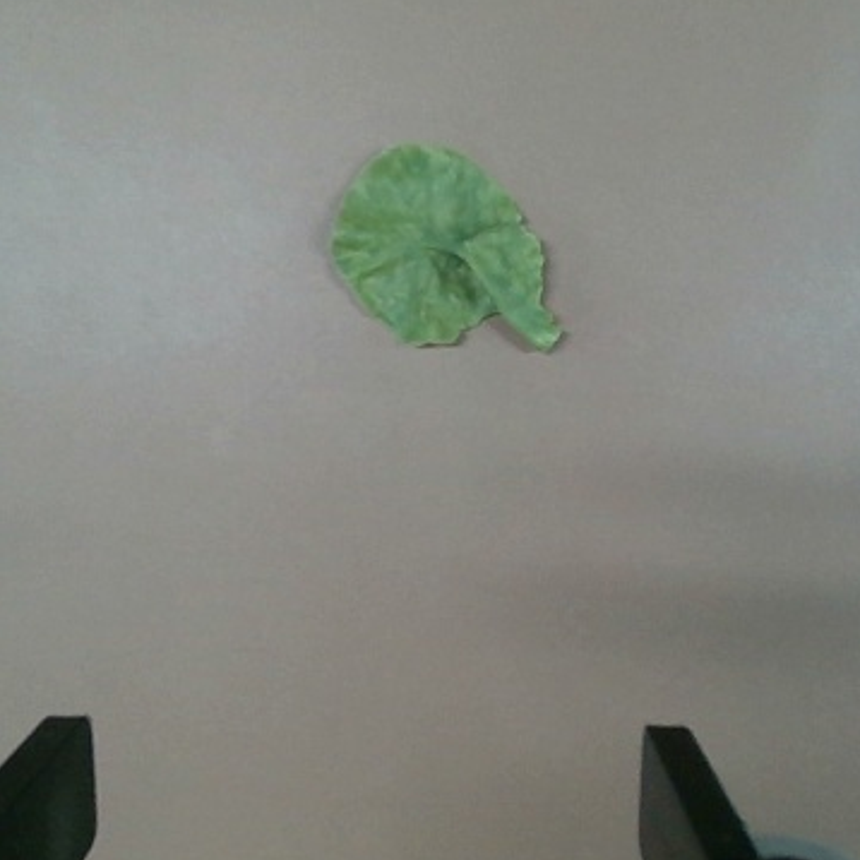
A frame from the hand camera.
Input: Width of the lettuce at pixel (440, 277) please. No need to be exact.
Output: Somewhere near 6 inches.
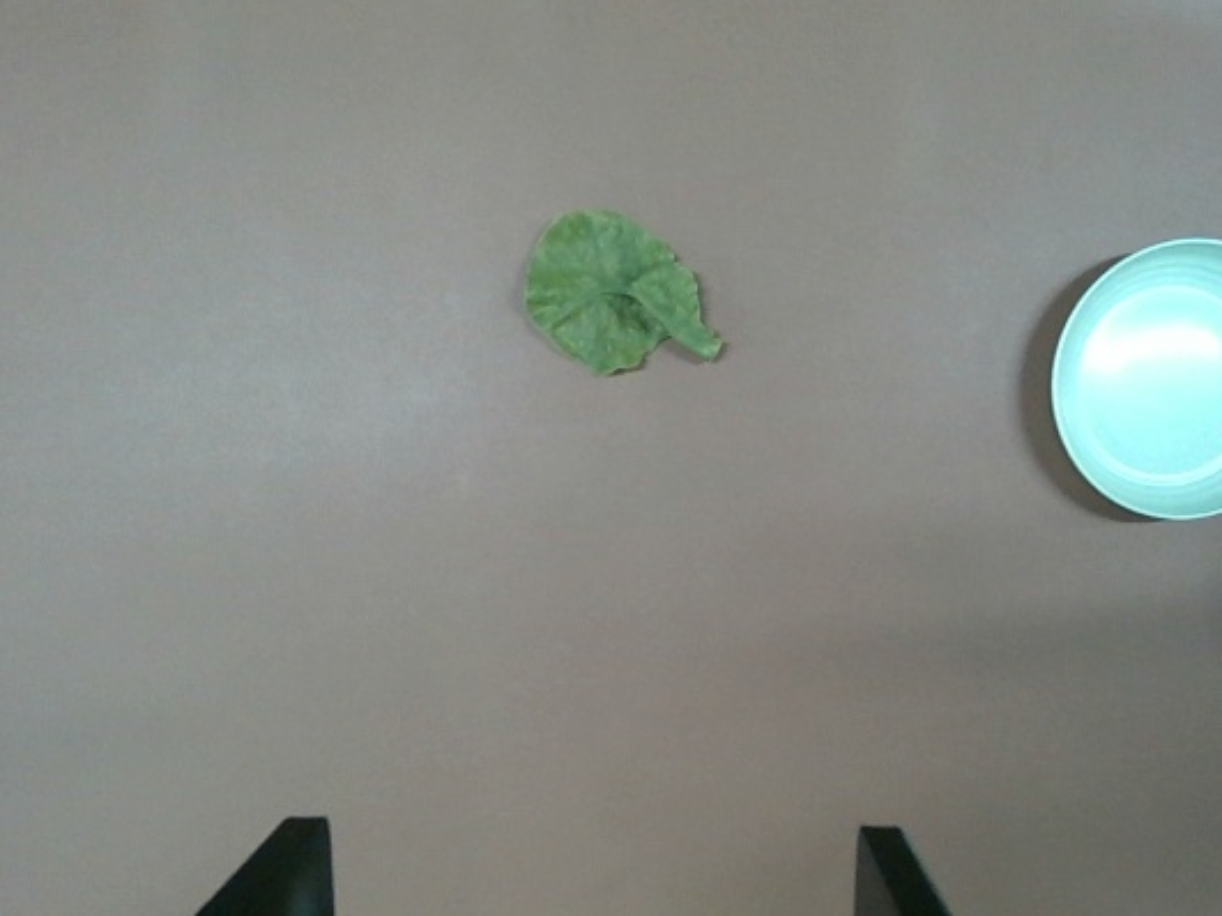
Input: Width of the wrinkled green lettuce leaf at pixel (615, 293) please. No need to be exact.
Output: Somewhere near 5 inches.
